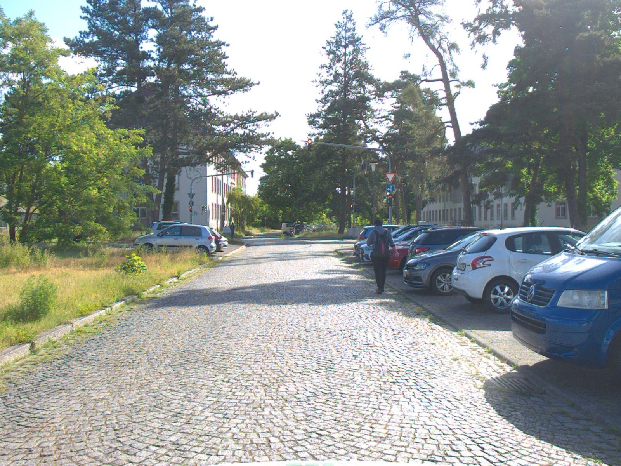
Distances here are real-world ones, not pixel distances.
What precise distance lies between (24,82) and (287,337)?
23.3 m

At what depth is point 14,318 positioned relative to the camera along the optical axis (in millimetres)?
9066

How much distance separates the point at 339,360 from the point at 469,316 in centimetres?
468

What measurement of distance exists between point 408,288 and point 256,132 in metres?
35.6

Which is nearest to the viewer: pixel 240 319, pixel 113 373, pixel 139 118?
pixel 113 373

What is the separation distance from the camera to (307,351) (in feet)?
24.9

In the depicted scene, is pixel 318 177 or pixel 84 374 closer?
pixel 84 374

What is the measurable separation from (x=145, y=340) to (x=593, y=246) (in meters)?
5.79

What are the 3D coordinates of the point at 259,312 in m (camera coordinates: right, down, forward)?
(-0.88, 1.31, 10.85)

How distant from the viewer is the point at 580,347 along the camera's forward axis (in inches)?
242

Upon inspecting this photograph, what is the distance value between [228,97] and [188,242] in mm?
25939

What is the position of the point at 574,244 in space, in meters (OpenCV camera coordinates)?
(3.08, 0.13, 7.37)

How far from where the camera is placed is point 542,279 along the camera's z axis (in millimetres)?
6790

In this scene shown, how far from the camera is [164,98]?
44.9 m

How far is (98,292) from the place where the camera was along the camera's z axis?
12920 mm

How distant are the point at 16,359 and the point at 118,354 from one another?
123 centimetres

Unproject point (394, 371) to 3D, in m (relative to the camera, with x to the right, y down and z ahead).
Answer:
(0.91, 1.44, 6.87)

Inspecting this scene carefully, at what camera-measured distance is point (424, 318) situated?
36.2 feet

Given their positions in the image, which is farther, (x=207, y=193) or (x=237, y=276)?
(x=207, y=193)

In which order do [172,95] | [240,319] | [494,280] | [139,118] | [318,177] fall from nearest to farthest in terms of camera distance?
1. [240,319]
2. [494,280]
3. [139,118]
4. [172,95]
5. [318,177]

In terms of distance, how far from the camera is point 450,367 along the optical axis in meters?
7.08

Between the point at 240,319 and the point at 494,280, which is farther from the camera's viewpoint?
the point at 494,280

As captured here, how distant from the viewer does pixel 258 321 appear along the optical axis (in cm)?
992
